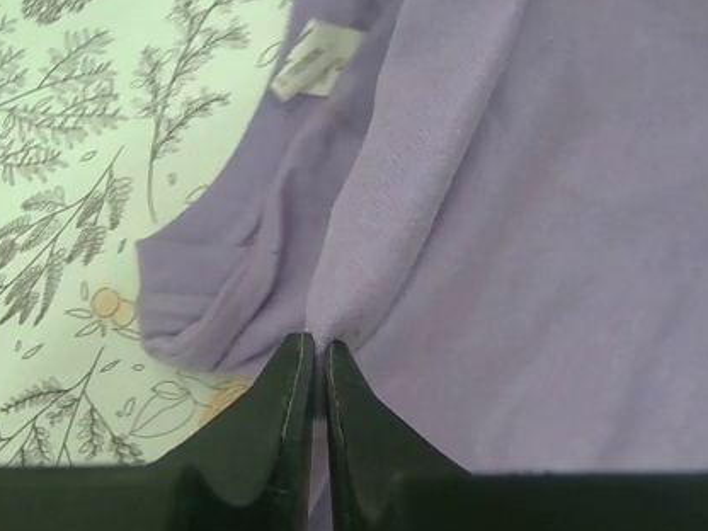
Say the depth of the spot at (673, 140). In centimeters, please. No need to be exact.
20 centimeters.
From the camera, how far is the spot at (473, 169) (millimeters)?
188 millimeters.
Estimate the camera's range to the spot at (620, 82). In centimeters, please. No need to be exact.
20 centimeters.
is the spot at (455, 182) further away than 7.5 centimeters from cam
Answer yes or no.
Yes.
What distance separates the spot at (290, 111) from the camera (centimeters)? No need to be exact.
23 centimeters.
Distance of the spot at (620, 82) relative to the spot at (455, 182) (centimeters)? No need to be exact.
6 centimeters.
